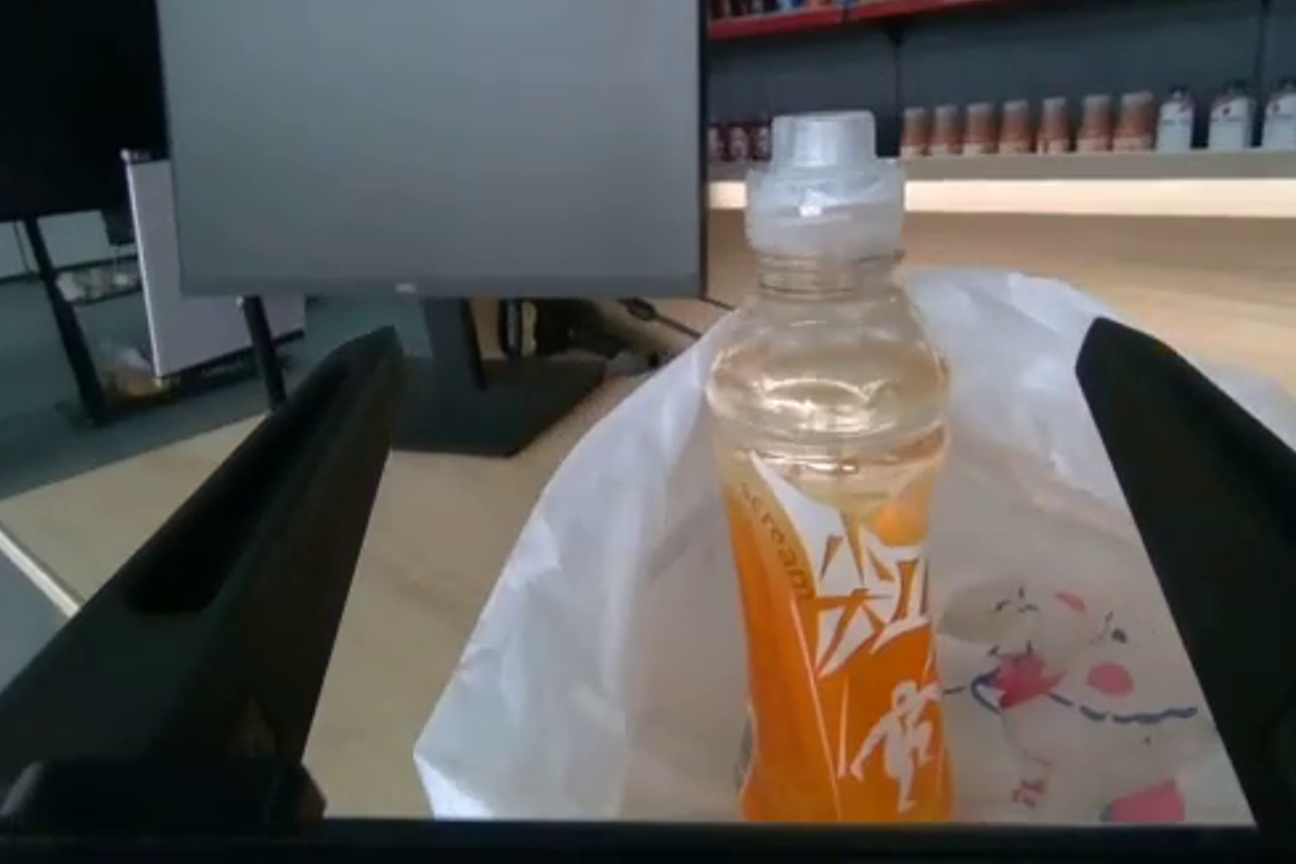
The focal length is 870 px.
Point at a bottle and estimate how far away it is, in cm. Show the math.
Location: (828, 382)
Opposite edges: (720, 469), (940, 466)
Span in the image = sqrt((940 - 720)^2 + (469 - 466)^2) = 220 px
Physical span: about 5.8 cm
Depth = focal length * physical span / span in the image = 870 * 5.8 / 220 = 22.9 cm
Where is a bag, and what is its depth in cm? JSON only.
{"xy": [592, 708], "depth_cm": 18.1}
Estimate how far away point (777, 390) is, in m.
0.230
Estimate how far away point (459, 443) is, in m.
0.688
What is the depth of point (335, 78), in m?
0.639
